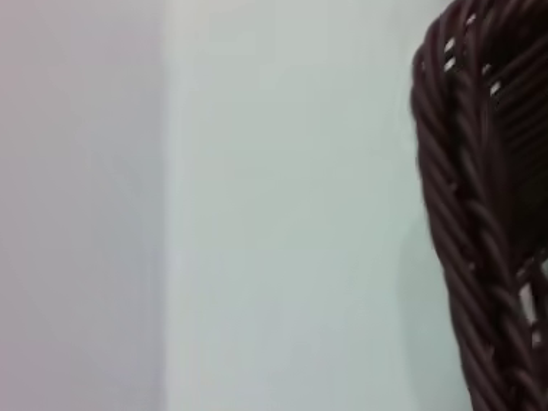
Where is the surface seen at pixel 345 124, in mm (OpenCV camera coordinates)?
(35, -39, 425)

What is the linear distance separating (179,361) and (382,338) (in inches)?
3.78

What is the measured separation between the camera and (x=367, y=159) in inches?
16.26

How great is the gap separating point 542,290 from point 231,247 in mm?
147

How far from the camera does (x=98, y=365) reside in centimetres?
36.6

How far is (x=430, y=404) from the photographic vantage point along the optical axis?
0.36 meters

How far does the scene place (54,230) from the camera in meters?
0.36

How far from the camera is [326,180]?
16.42 inches

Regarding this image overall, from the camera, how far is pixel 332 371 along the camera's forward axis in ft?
1.25

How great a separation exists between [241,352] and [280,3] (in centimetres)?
19.0

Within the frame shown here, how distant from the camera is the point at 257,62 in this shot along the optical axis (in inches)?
18.20

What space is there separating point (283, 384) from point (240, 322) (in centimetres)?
3.7

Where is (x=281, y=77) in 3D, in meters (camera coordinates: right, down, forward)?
(0.004, -0.066, 0.452)

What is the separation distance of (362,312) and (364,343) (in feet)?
0.05

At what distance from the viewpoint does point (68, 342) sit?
0.35 meters

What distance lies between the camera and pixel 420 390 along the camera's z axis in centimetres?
36.4

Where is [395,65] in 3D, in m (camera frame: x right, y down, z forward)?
(0.059, -0.068, 0.428)

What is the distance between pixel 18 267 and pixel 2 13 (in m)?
0.11
